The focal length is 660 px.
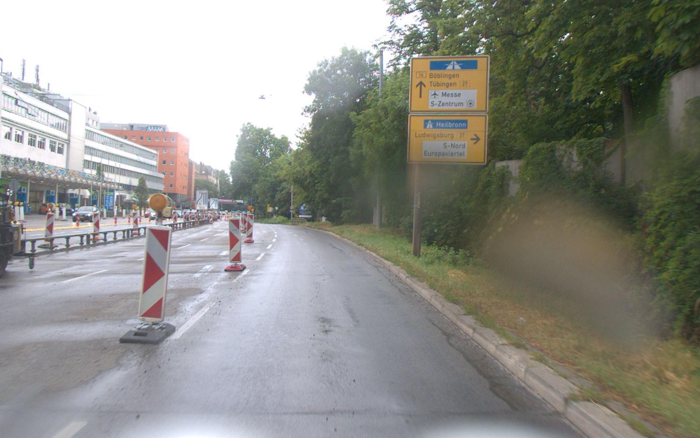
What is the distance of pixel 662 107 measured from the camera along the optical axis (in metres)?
10.2

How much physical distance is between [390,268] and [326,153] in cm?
3743

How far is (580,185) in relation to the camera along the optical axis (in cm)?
1610

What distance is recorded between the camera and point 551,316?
9.42 m

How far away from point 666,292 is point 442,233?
16.8 metres

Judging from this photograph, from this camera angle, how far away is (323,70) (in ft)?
169

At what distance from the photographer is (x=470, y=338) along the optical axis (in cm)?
799

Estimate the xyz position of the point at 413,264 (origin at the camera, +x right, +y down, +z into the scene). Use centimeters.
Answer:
(157, 107, 1645)

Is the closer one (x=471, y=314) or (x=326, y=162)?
(x=471, y=314)

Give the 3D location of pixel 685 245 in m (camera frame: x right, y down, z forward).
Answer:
(4.40, 0.33, 8.74)

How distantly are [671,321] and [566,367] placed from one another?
12.9 ft

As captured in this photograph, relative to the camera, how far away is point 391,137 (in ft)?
102

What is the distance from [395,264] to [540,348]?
10233 millimetres

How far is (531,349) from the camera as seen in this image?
6.86 m

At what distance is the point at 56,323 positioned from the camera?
882cm

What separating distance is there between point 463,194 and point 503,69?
17.5 ft

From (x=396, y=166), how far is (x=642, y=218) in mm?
20084

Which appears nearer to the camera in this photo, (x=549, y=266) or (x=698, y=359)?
(x=698, y=359)

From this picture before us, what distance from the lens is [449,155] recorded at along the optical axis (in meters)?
19.4

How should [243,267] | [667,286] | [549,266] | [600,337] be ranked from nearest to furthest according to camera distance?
1. [600,337]
2. [667,286]
3. [549,266]
4. [243,267]

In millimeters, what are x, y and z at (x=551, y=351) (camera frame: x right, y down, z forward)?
(2076, 1296, 6857)

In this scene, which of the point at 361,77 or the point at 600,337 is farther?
the point at 361,77

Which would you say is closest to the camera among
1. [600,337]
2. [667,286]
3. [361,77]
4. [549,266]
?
[600,337]
